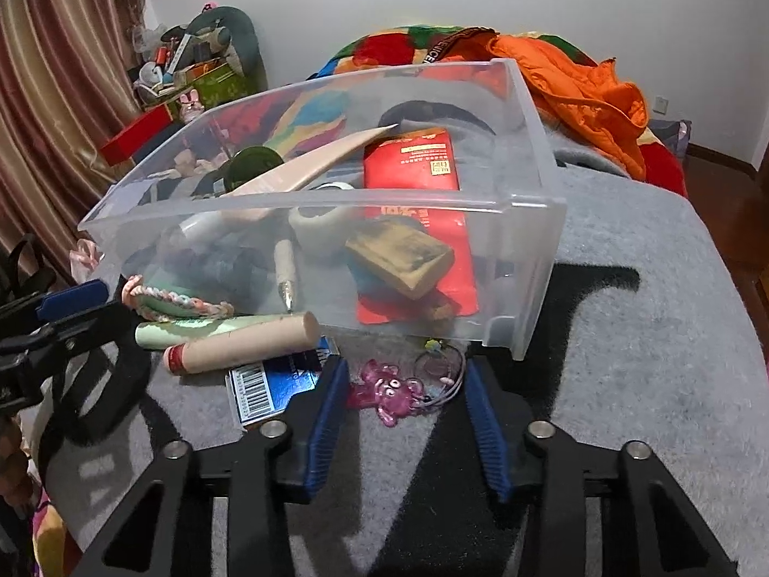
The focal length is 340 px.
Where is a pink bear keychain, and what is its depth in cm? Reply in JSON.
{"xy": [396, 396], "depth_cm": 12.0}
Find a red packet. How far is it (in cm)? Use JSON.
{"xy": [408, 161], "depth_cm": 18.5}
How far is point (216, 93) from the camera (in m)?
1.287
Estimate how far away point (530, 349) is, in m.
0.128
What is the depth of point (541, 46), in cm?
36.9
